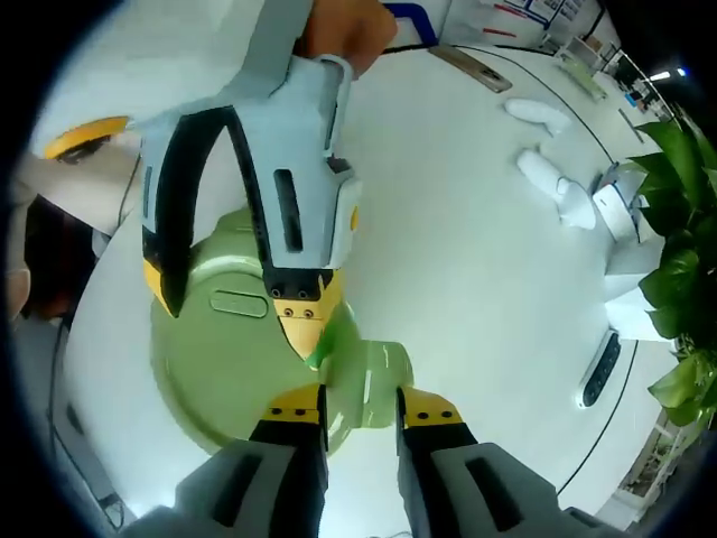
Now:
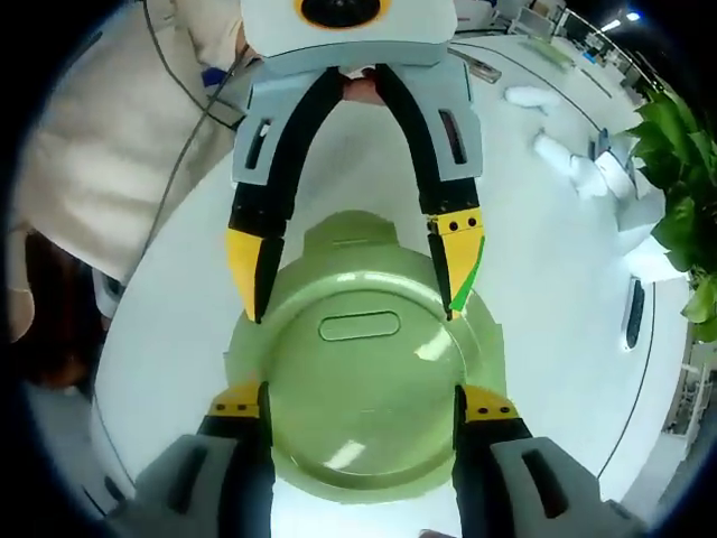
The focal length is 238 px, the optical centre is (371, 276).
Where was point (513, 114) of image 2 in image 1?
[507, 124]
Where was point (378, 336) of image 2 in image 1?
[250, 316]
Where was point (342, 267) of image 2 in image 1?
[234, 250]
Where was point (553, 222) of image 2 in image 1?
[518, 245]
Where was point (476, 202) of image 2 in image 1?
moved
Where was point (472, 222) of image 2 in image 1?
moved
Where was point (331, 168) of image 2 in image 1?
hidden
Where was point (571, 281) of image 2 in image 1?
[524, 314]
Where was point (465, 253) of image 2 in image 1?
moved
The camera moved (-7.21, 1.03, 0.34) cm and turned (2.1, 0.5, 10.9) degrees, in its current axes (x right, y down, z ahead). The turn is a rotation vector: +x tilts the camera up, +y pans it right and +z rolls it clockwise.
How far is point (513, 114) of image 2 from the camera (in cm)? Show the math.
Same point in image 1: (507, 124)
Lens distortion: too large to triangulate
Estimated depth ≈ 26.1 cm
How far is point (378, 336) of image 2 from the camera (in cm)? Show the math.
Same point in image 1: (250, 316)
Lens distortion: too large to triangulate
Estimated depth ≈ 12.5 cm
